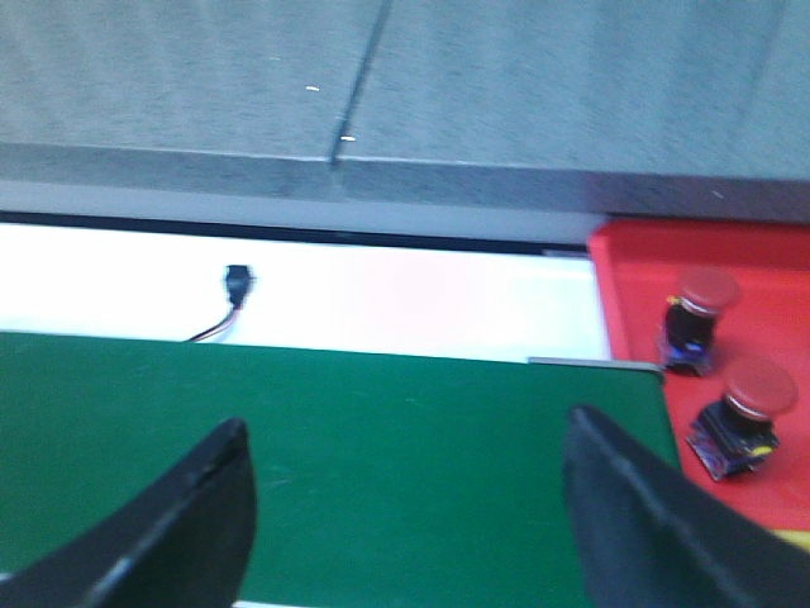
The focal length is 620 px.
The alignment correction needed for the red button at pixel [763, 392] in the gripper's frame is 19 cm right and 10 cm down.
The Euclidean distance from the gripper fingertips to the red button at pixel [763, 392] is 30 cm.
